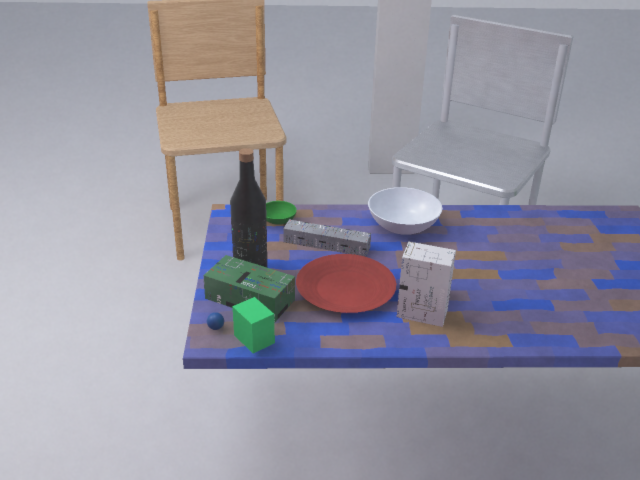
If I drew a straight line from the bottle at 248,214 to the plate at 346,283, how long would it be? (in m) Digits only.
0.27
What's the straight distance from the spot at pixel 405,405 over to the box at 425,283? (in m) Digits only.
0.79
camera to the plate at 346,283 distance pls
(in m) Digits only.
1.64
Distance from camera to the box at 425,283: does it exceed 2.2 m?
no
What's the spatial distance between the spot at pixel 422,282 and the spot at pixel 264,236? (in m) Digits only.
0.36
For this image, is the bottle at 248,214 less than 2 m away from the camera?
yes
